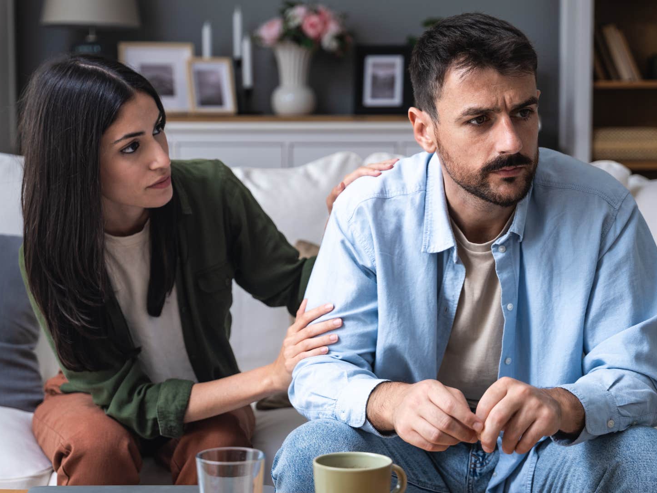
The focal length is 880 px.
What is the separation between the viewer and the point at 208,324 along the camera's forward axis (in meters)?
1.63

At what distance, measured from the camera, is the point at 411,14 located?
4.21m

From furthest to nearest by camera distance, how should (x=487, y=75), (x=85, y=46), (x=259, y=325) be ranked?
(x=85, y=46)
(x=259, y=325)
(x=487, y=75)

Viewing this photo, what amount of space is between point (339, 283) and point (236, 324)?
2.33ft

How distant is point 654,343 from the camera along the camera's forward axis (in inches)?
49.8

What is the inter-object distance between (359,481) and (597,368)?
0.56 m

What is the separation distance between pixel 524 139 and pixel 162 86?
299 cm

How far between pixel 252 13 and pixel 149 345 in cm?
292

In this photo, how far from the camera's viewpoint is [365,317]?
1.35m

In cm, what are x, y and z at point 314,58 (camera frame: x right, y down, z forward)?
(-7, -91, 423)

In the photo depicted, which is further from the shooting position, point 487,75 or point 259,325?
point 259,325

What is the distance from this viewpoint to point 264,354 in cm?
200

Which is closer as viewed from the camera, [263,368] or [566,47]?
[263,368]

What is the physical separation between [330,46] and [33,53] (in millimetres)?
1436

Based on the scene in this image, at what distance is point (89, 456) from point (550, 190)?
853mm

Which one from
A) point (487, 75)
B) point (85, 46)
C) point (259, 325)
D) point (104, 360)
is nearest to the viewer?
point (487, 75)

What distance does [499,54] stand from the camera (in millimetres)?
1256

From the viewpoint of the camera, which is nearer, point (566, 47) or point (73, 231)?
point (73, 231)

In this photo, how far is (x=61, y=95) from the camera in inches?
57.6

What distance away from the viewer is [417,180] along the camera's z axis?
142 centimetres

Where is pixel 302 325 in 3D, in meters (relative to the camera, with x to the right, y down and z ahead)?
(-0.04, 0.12, 1.36)

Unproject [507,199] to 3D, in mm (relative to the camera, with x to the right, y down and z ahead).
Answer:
(261, -68, 1285)

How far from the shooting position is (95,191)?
147 cm
